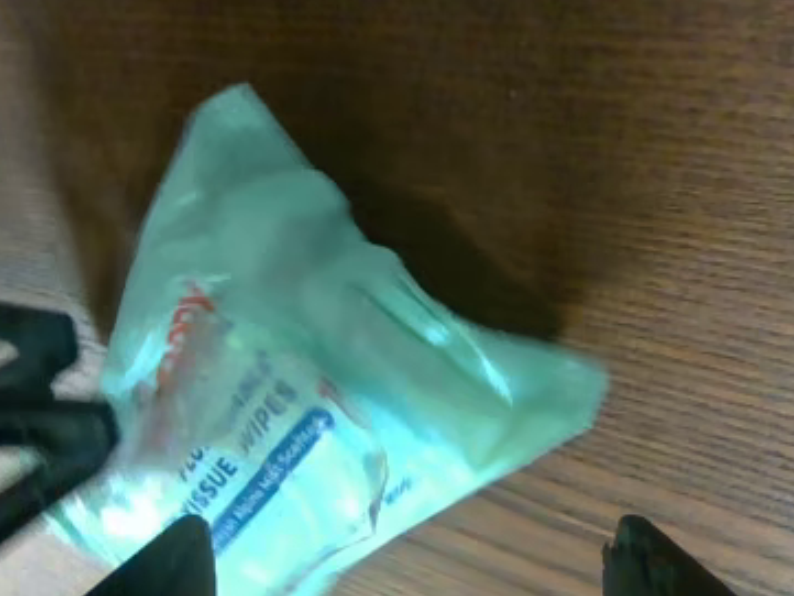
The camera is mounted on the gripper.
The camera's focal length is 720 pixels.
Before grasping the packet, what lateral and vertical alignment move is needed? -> 1.2 centimeters to the left and 0.7 centimeters up to line up with the packet.
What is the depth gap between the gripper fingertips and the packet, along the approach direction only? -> The packet: 2.5 centimeters.
